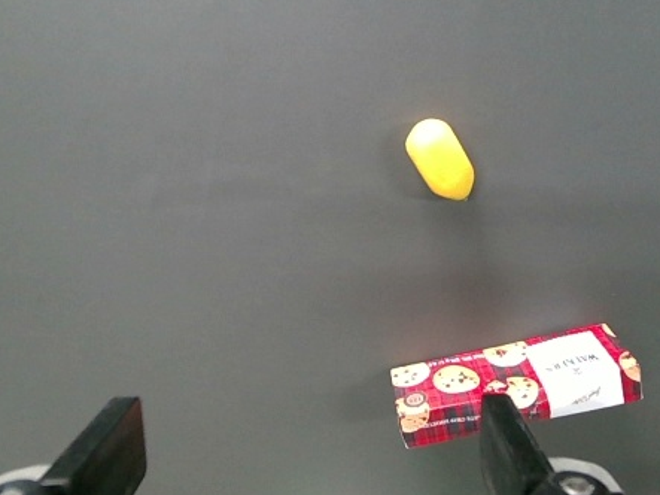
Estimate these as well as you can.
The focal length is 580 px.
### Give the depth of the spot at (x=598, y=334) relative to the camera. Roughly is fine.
597 mm

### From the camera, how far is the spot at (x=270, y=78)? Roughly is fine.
549 mm

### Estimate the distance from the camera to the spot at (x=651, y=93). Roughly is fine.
539 mm

